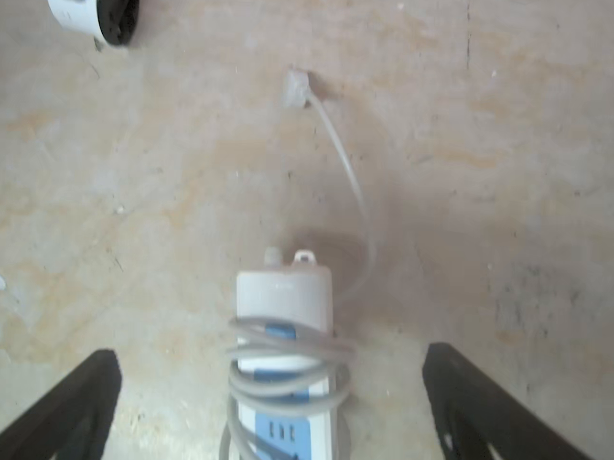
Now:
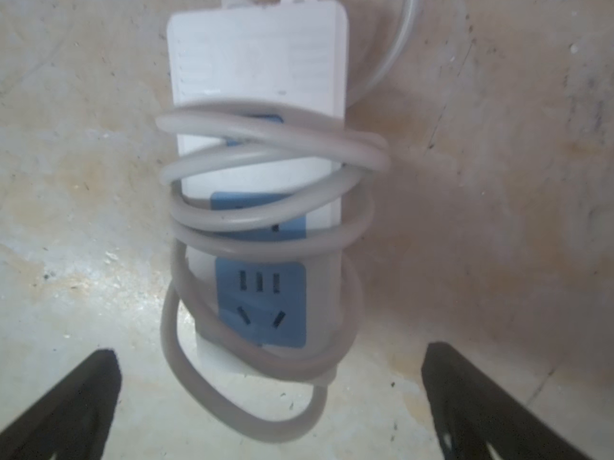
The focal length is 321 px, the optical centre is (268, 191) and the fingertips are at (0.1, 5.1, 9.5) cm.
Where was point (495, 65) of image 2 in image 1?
[438, 275]
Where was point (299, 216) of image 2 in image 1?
[305, 387]
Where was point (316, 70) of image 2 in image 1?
[313, 304]
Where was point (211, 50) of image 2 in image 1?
[258, 291]
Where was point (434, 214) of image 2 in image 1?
[408, 383]
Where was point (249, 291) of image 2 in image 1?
[275, 437]
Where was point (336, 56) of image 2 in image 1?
[325, 296]
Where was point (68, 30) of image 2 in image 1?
[174, 251]
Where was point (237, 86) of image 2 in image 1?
[271, 310]
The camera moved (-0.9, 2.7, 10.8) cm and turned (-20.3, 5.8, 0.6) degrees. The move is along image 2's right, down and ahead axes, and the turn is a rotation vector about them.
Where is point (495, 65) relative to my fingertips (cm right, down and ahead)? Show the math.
In image 1: (438, 275)
Lens distortion: small
With the camera's turn undone = (438, 275) rotated by (20.3, -5.8, -0.6) degrees = (395, 157)
Parallax in x = 395 - 495 = -100 px
Pixels from centre = 395 - 268 = 127 px
Depth = (focal length * move right - pixels from centre * move ahead) / parallax = (321 * (-0.9) - 127 * 10.8) / (-100) = (-288.9 - 1371.6) / (-100) = -1660.5 / (-100) = 16.6 cm
Right of the camera ≈ 11.7 cm
Down from the camera ≈ -6.1 cm
From the fingertips = (right, down, depth) - fingertips = (11.7, -6.1, 16.6) - (0.1, 5.1, 9.5) = (11.6, -11.2, 7.1) cm
Is that point where the fingertips would close? no
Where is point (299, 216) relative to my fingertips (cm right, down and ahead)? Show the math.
In image 1: (305, 387)
Lens distortion: small, but non-square pixels can throw off triangulation
Depth by eye ≈ 10.4 cm
Right of the camera = (x - centre x) * depth / focal length = (299 - 268) * 10.4 / 321 = 1.0 cm
Down from the camera = (y - centre y) * depth / focal length = (216 - 191) * 10.4 / 321 = 0.8 cm
From the fingertips = (right, down, depth) - fingertips = (1.0, 0.8, 10.4) - (0.1, 5.1, 9.5) = (0.9, -4.3, 0.9) cm
Is that point where the fingertips would close? no
